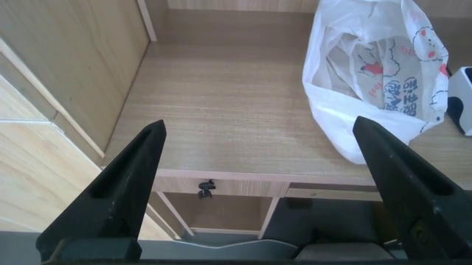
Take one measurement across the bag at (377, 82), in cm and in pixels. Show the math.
Real size: about 24.4 cm
Endpoints: (302, 82), (448, 82)
Size in pixels = 448 - 302 = 146 px
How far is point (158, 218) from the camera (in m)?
0.718
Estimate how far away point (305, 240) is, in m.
0.993
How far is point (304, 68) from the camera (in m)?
0.392
